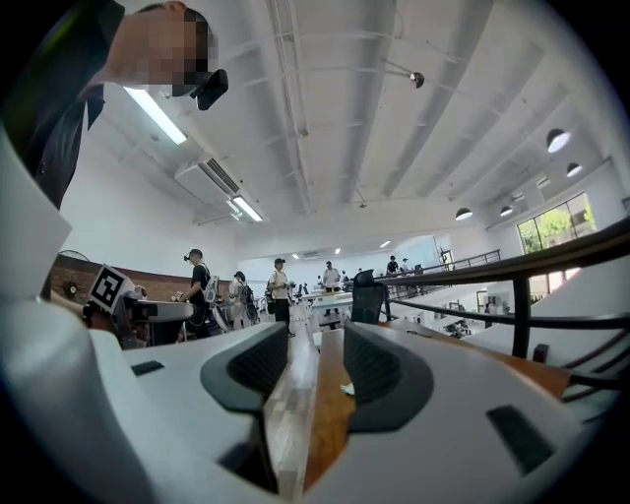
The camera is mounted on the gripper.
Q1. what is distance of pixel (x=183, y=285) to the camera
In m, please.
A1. Roughly 2.51 metres.

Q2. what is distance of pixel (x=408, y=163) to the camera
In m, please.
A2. Roughly 3.07 metres.

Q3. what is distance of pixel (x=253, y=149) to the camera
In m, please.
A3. Roughly 2.22 metres.

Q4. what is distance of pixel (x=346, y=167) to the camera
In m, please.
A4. Roughly 3.20 metres.

